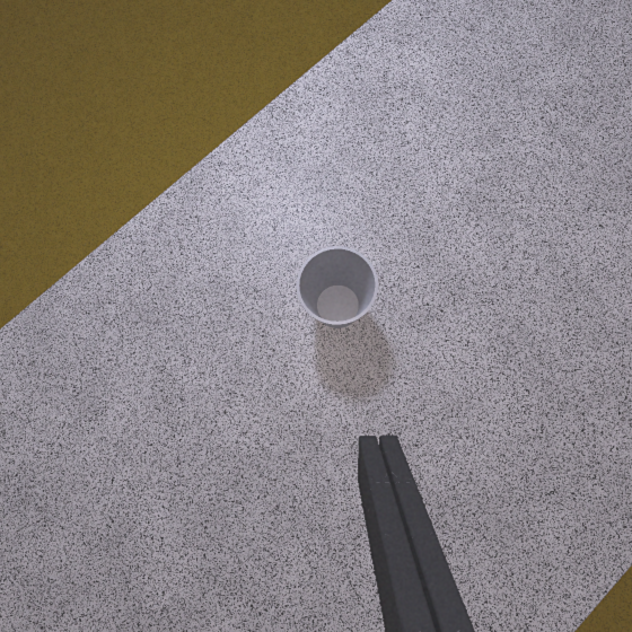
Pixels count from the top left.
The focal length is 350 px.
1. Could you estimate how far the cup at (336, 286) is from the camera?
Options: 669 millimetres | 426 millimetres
426 millimetres
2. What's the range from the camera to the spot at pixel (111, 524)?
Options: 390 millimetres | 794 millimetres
390 millimetres
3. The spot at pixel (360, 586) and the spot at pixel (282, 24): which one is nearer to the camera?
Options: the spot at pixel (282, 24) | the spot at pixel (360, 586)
the spot at pixel (360, 586)
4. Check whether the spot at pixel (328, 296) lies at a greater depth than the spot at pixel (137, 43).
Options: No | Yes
No
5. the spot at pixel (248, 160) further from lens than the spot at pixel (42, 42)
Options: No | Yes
No
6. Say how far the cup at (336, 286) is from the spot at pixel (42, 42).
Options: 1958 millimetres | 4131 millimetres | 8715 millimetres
1958 millimetres
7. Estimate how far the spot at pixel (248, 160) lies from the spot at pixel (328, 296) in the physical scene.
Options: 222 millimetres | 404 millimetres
222 millimetres
